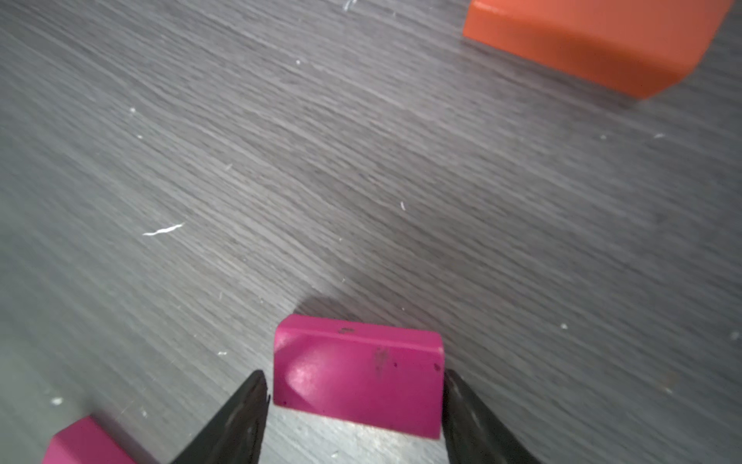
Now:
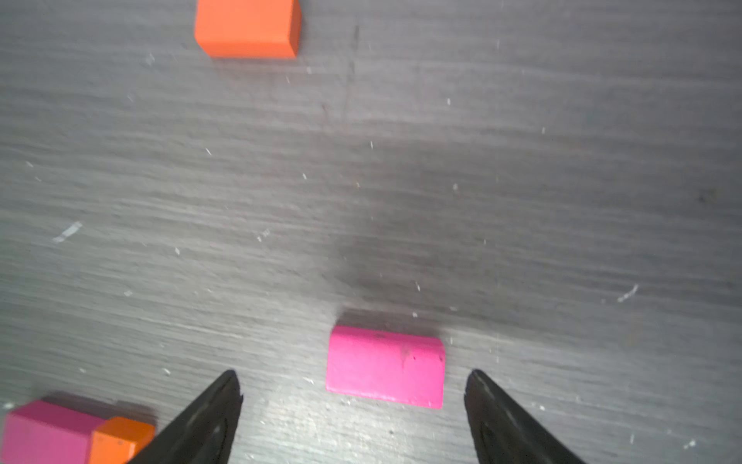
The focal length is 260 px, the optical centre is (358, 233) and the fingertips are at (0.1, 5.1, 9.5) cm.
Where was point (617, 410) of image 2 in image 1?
out of view
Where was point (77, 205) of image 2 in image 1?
[180, 197]
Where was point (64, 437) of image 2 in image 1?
out of view
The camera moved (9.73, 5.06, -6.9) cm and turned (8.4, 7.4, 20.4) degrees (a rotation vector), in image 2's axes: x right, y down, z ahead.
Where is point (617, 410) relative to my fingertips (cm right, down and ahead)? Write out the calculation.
Match in image 1: out of view, so can't triangulate
Estimated depth ≈ 13.1 cm
Right of the camera ≈ 13.1 cm
Down from the camera ≈ 8.3 cm
Offset = (right, down, depth) − fingertips = (13.1, 8.3, 13.1) − (0.1, 5.1, 9.5) = (13.0, 3.2, 3.6) cm
Is that point where the fingertips would close? no
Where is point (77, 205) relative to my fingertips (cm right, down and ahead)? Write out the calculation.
Match in image 1: (180, 197)
Lens distortion: small
Corrected for the turn = (180, 197) rotated by (-8.4, -7.4, -20.4) degrees = (130, 311)
Disparity in y = 311 − 205 = 106 px
Pixels from centre = 311 − 233 = 78 px
Depth = (focal length × move down − pixels from centre × move ahead) / disparity = (260 × 5.06 − 78 × (-6.9)) / 106 = (1315.6 − (-538.2)) / 106 = 1853.8 / 106 = 17.5 cm
Right of the camera = (x − centre x) × depth / focal length = (77 − 358) × 17.5 / 260 = -18.9 cm
Down from the camera = (y − centre y) × depth / focal length = (205 − 233) × 17.5 / 260 = -1.9 cm
Offset = (right, down, depth) − fingertips = (-18.9, -1.9, 17.5) − (0.1, 5.1, 9.5) = (-19.0, -7.0, 8.0) cm
Is that point where the fingertips would close? no
